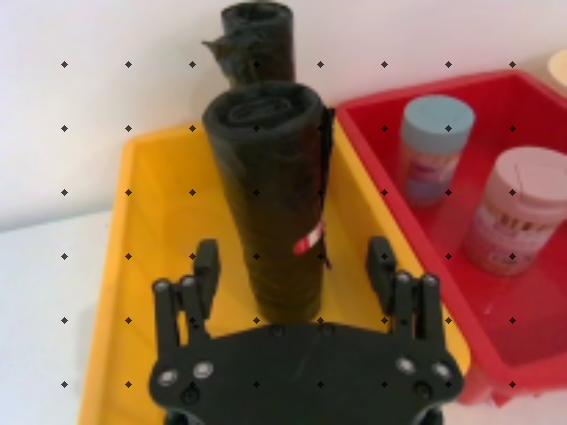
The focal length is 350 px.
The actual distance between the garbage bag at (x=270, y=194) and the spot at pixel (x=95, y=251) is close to 24.2 cm.
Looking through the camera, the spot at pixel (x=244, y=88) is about 14.7 cm away.
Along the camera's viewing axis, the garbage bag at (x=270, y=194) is 14.4 cm out.
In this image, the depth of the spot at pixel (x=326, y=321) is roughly 11.6 cm.
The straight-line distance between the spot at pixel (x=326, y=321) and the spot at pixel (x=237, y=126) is 7.8 cm.
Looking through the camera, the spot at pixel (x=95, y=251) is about 31.5 cm away.
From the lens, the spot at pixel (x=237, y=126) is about 13.3 cm away.
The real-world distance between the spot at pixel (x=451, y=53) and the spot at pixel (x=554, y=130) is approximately 10.9 cm.
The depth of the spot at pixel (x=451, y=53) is 31.1 cm.
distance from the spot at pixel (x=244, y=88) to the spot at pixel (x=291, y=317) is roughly 14.9 cm
